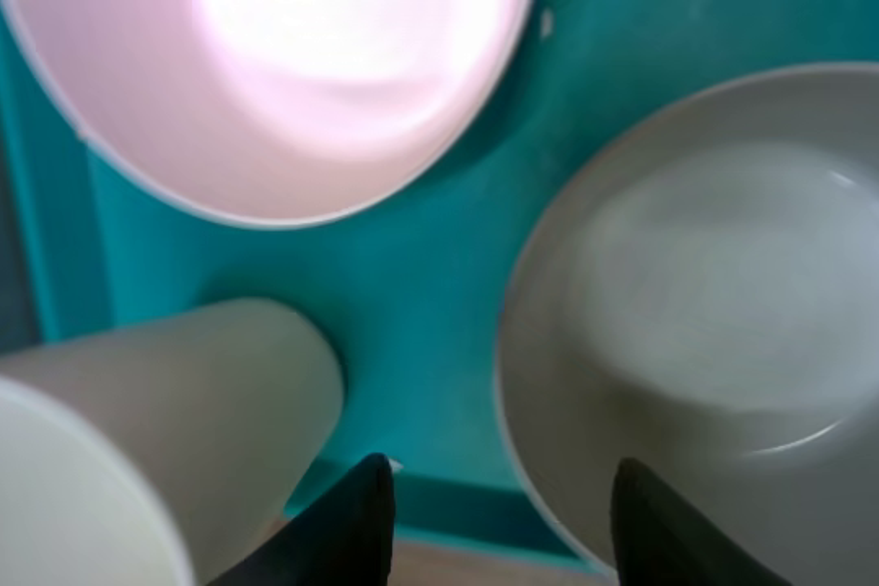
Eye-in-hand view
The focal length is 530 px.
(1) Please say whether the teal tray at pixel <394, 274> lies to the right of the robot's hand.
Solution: no
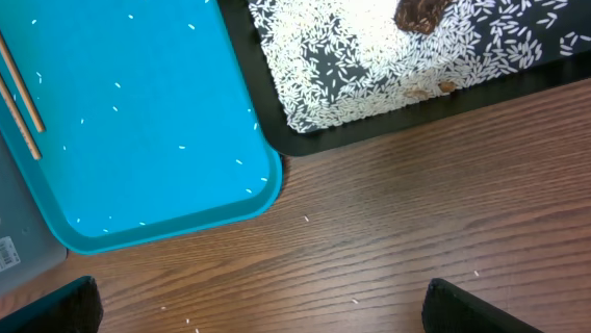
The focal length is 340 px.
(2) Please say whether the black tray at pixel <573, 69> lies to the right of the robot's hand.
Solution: yes
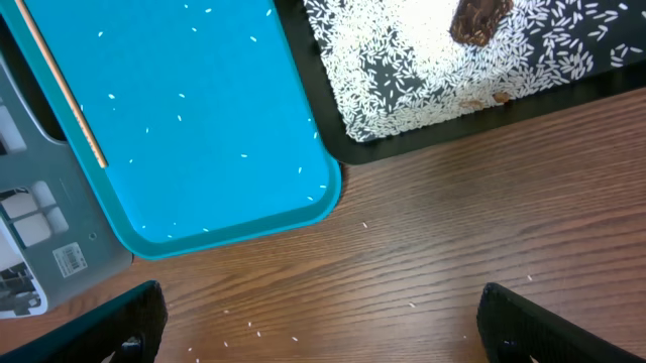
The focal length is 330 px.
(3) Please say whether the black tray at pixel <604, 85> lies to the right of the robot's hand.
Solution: yes
